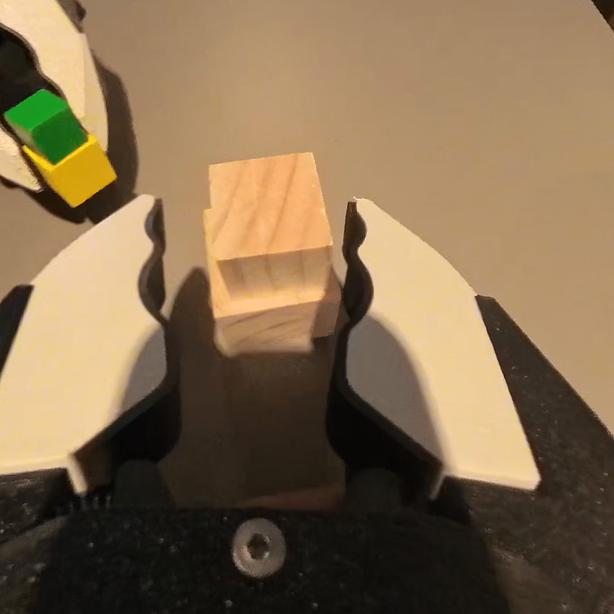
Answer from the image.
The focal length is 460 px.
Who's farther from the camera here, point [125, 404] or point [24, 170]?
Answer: Point [24, 170].
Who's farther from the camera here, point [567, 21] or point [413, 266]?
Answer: Point [567, 21].
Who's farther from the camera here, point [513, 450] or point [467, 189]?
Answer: Point [467, 189].
